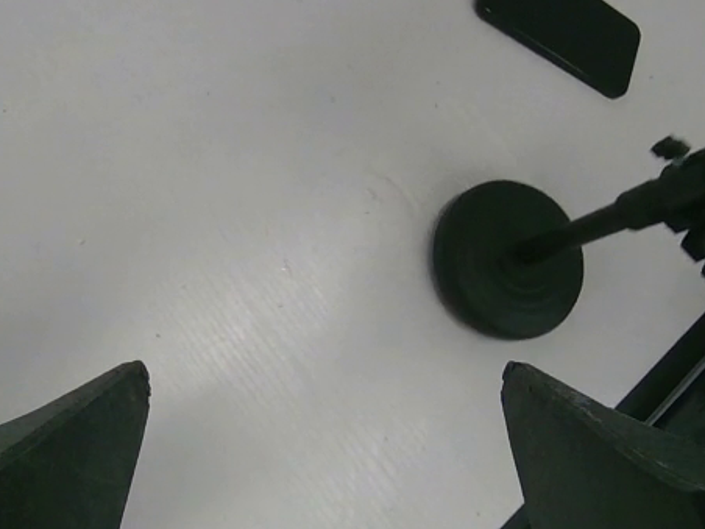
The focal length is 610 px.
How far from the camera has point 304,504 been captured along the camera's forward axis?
36.0cm

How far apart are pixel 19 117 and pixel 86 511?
11.75 inches

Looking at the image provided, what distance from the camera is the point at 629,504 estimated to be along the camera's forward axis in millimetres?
85

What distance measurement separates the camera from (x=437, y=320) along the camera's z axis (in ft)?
1.363

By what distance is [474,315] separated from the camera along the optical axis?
408mm

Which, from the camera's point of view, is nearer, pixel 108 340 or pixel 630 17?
pixel 108 340

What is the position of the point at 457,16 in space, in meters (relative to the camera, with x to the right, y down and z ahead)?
(0.077, -0.182, 0.466)

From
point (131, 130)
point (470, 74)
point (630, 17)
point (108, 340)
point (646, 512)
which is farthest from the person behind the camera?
point (630, 17)

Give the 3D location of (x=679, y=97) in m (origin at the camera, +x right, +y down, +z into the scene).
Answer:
(0.279, -0.142, 0.540)

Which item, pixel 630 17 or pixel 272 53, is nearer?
pixel 272 53

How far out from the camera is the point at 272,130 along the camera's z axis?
39.5 centimetres

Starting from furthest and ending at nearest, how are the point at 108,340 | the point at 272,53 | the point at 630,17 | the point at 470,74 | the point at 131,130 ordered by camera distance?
the point at 630,17 → the point at 470,74 → the point at 272,53 → the point at 131,130 → the point at 108,340

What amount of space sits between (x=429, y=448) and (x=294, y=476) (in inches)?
3.69

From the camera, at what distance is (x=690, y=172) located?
28.3cm

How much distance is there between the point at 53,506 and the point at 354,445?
298mm

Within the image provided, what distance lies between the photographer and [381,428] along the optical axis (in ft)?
1.270

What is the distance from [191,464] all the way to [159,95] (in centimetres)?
21.9

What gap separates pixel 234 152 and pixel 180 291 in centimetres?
9.4

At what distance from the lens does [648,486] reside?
0.263 ft

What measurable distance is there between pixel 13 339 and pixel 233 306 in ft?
0.396

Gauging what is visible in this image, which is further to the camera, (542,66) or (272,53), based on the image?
(542,66)

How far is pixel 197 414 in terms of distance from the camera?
1.135ft

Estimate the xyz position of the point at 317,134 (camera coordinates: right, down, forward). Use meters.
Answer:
(-0.023, -0.084, 0.406)
